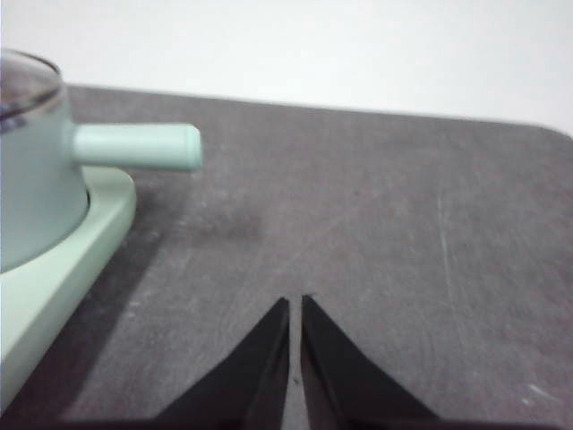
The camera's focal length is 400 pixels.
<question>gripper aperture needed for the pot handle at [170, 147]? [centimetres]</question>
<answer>2.9</answer>
